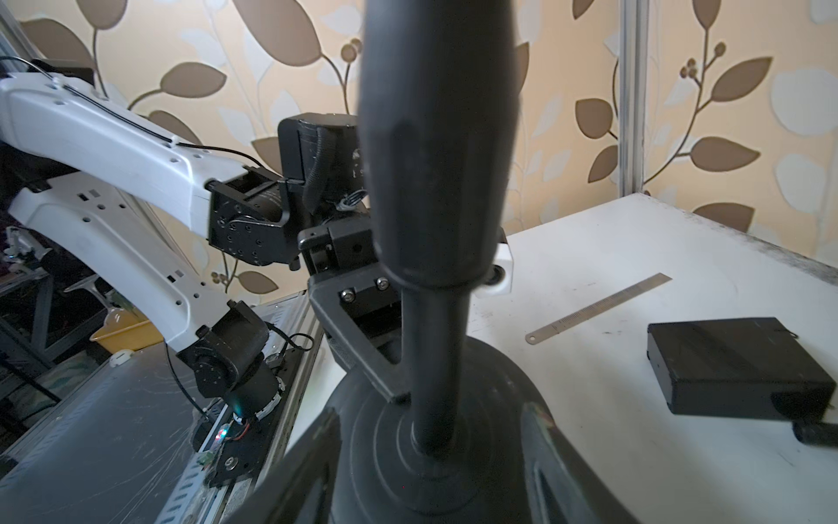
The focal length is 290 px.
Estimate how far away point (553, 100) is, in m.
0.590
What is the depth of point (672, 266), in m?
0.422
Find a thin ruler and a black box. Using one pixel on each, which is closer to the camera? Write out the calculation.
Thin ruler: pixel (609, 302), depth ~ 40.4 cm
Black box: pixel (734, 366), depth ~ 24.9 cm
Compare the depths: 24.9 < 40.4
Closer: black box
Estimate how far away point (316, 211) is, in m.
0.256
